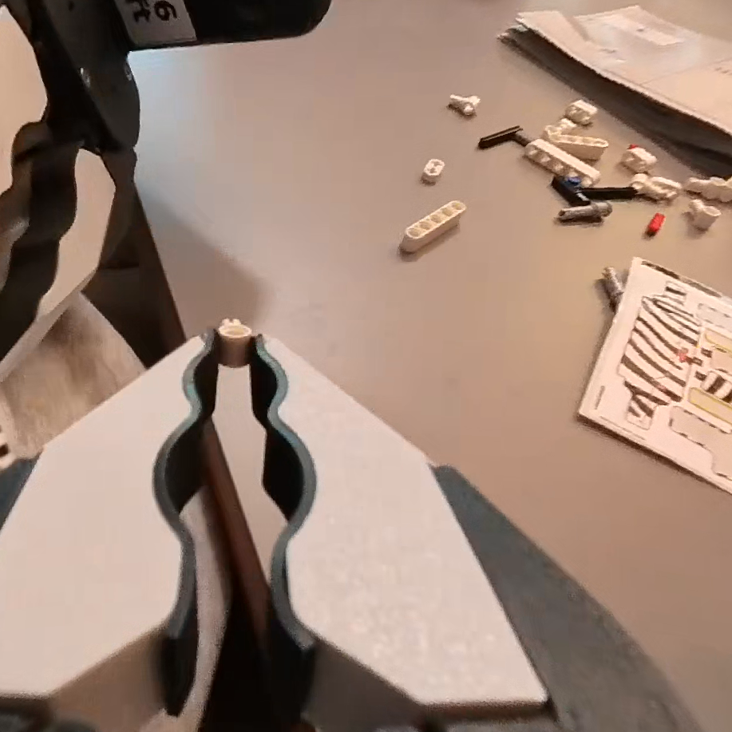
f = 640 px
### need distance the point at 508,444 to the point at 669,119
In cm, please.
Roughly 26.9 centimeters.

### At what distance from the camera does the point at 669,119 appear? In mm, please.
About 409 millimeters.

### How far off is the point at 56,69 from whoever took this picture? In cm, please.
Its depth is about 19.8 centimeters.

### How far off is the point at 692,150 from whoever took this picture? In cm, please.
The point at 692,150 sits about 40.3 centimeters away.

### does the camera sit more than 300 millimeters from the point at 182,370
no

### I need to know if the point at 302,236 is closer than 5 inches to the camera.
no

